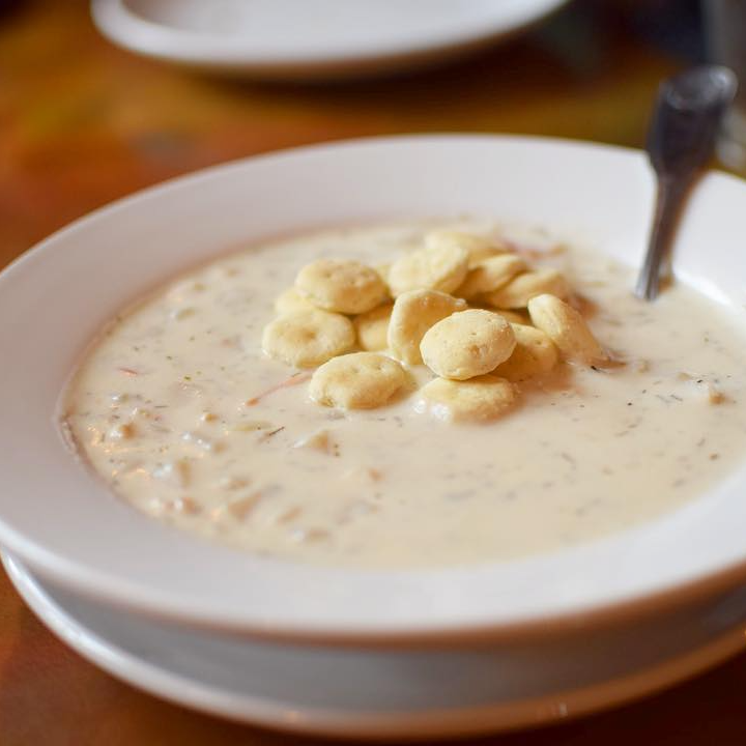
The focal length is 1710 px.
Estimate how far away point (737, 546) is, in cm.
42.3
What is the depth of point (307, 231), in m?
0.59
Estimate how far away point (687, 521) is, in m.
0.44
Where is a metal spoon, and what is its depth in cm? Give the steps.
Pixel: (681, 152)
Edge pixels: (641, 297), (704, 65)
Apparent span = √((704 − 641)² + (297 − 65)²) = 240 px
True span ≈ 8.5 cm
Distance = focal length × true span / apparent span = 1710 × 8.5 / 240 = 60.6 cm
